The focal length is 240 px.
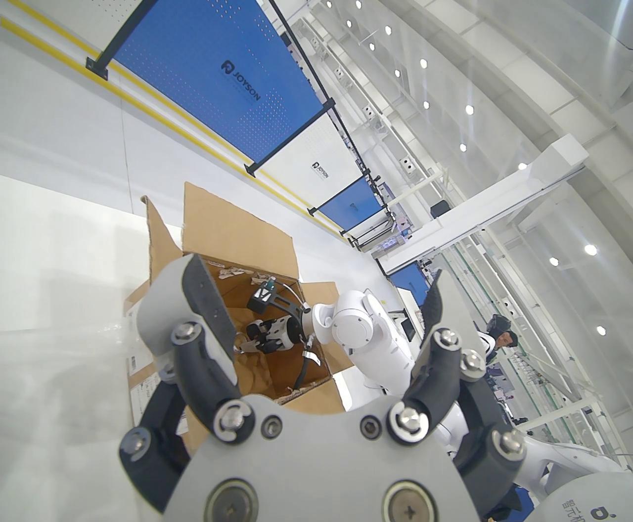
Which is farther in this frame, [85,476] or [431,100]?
[431,100]

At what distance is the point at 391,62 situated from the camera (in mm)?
6440

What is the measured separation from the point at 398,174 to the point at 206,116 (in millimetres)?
5410

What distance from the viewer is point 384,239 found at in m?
6.096

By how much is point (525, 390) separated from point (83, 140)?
9216 millimetres

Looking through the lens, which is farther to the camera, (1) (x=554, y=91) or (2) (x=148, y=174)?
(1) (x=554, y=91)

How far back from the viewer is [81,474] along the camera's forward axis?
0.776ft

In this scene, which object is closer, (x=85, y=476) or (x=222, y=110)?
(x=85, y=476)

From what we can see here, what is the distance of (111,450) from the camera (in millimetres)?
272

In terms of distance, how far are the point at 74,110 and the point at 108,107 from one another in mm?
272

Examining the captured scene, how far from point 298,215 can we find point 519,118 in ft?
21.015

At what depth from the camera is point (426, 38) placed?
19.292ft

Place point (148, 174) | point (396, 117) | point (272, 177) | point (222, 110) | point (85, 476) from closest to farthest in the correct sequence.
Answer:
point (85, 476) < point (148, 174) < point (222, 110) < point (272, 177) < point (396, 117)

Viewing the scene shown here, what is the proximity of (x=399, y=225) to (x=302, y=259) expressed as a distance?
4087mm

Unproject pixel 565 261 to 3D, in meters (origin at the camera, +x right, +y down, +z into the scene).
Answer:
(6.395, 0.026, 5.801)

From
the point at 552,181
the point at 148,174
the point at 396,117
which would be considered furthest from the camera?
the point at 396,117

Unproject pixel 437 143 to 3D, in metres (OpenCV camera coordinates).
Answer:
(3.273, -3.336, 6.546)

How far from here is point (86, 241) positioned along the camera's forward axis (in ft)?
1.224

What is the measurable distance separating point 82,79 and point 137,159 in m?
0.602

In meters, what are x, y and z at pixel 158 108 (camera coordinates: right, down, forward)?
(-1.291, -1.202, 1.764)

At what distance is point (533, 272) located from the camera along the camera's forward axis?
639.3 centimetres

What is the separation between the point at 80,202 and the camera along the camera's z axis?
0.394m

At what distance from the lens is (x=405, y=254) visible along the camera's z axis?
6033mm
